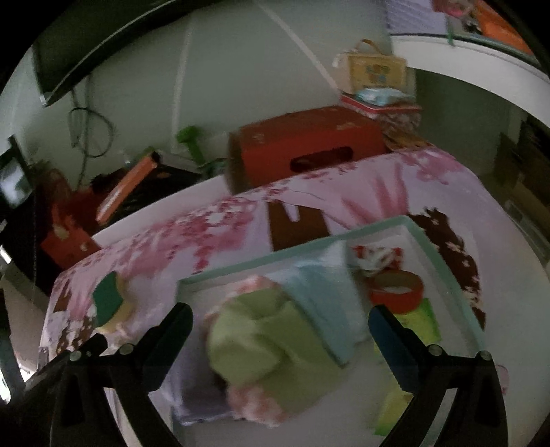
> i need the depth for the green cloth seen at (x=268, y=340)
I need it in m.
0.132 m
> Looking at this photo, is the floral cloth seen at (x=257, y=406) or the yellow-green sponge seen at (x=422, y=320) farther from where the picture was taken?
the yellow-green sponge
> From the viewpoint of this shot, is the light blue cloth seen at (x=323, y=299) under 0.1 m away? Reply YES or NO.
NO
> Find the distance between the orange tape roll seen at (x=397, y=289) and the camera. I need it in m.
0.168 m
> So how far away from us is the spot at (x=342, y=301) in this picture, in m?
0.156 m
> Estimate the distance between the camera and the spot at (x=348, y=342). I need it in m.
0.157 m
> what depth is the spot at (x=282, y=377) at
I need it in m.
0.136 m
